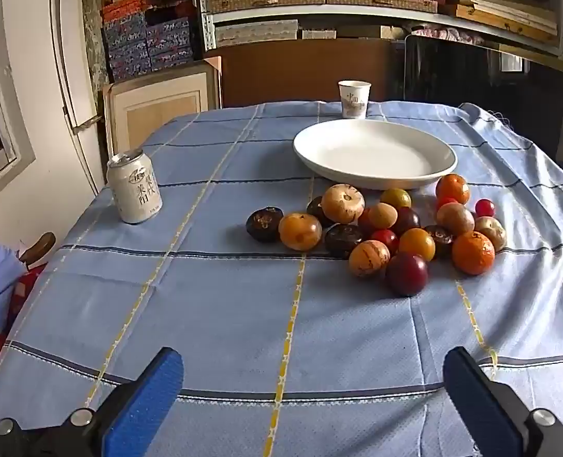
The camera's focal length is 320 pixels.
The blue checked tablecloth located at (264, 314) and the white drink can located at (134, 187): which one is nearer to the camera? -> blue checked tablecloth
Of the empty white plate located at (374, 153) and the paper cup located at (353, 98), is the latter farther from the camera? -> yes
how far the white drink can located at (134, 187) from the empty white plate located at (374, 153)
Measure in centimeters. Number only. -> 38.0
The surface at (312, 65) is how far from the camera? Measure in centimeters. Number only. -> 136.4
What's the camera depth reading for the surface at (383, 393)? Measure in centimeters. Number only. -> 18.4
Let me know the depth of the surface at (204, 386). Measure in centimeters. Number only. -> 20.9
